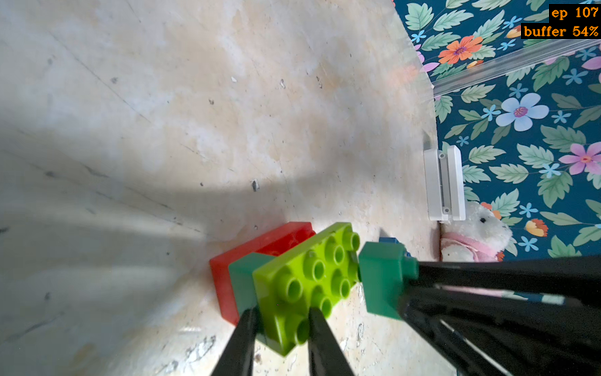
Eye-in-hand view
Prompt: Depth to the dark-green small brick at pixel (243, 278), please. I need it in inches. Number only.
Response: 3.6

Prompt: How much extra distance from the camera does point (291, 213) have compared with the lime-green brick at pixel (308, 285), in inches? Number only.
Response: 2.9

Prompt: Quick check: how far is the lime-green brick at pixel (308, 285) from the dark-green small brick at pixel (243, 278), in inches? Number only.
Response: 1.0

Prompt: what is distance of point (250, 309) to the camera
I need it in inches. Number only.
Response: 3.5

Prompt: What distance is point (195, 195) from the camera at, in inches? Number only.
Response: 4.4

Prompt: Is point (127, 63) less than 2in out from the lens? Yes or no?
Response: No

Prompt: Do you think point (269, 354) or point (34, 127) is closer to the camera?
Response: point (34, 127)

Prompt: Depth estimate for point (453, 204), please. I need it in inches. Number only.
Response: 19.0

